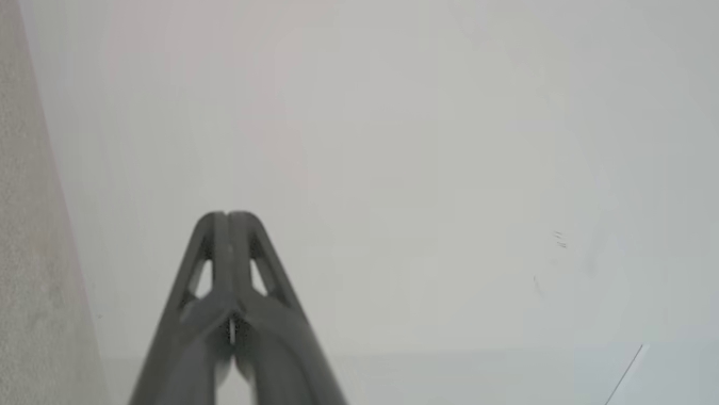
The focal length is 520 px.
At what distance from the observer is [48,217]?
0.310 m

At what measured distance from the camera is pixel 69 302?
34.9 cm

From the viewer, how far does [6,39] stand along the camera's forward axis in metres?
0.258

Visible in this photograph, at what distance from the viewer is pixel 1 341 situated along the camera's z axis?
0.817 ft

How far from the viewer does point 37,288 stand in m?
0.291

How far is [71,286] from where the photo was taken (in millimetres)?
353

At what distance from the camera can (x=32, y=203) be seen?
0.930 feet

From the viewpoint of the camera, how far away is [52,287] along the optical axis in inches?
12.40
